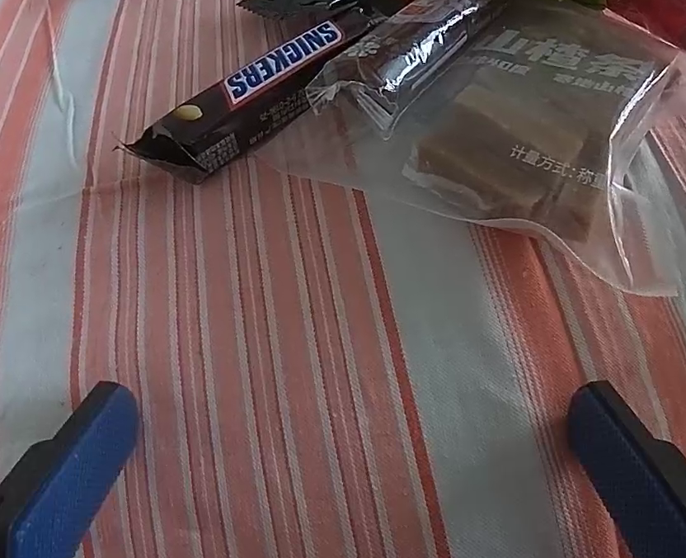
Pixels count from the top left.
How far is it from the dark wrapped bar at pixel [430, 36] over to the striped tablecloth at pixel [261, 333] in centimetres? about 10 cm
Guess how far the spot at pixel [262, 505] is from the lens. Give it in centimetres. about 11 cm
How far back from the lens is the dark wrapped bar at pixel [430, 36] in centimetres? about 14 cm
Let me know the depth of the red packet at pixel [665, 3]. Give it in centimetres. about 13 cm
What's the camera's distance to the striped tablecloth at pixel [261, 333] in centimetres? about 12 cm
Farther one, the spot at pixel [132, 498] or the spot at pixel [638, 17]? the spot at pixel [638, 17]
Which is at less depth: the spot at pixel [114, 542] or the spot at pixel [187, 287]? the spot at pixel [114, 542]
Judge whether the spot at pixel [146, 469] lies more than 8 cm away from the camera. yes
